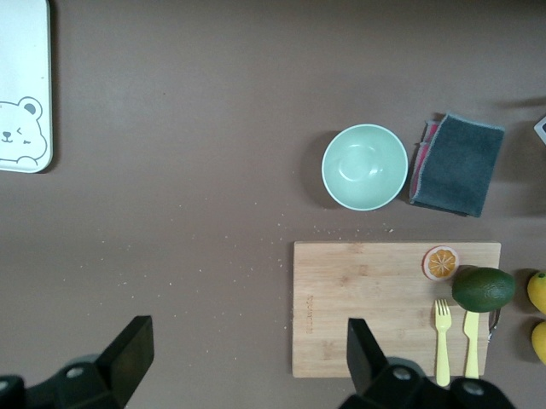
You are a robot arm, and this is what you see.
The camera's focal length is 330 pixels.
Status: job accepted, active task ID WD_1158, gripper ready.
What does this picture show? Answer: A grey-brown tabletop seen from above holds a wooden board with fruit and yellow cutlery, a pale green bowl, a folded dark cloth and a white tray with a bear drawing, with black gripper parts at the bottom edge.
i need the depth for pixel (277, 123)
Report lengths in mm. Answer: 494
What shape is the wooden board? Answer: Rectangular
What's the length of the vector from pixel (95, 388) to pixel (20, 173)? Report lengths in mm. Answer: 540
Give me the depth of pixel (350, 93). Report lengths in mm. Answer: 487
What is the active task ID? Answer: The active task ID is WD_1158.
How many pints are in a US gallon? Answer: There are 8 pints in a US gallon.
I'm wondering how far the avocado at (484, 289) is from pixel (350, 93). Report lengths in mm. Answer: 345
